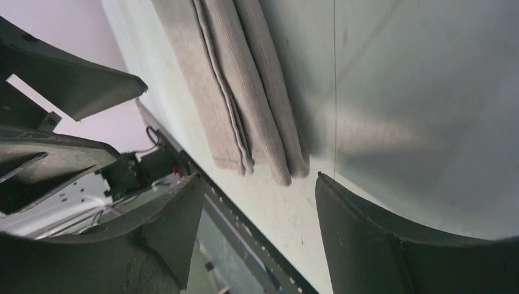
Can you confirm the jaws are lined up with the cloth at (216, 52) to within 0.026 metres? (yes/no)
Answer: no
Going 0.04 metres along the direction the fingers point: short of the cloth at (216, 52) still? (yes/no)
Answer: yes
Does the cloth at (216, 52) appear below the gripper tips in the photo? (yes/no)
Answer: no
